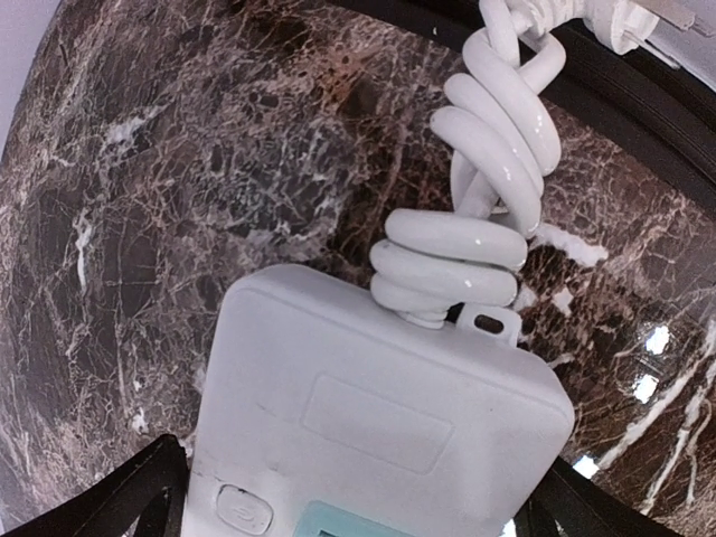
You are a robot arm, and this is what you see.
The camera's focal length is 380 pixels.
What is the position of the white power strip relative to the gripper's fingertip point, as x, y, z in mm with camera axes x right, y up, z forward?
Answer: (1, 22, -21)
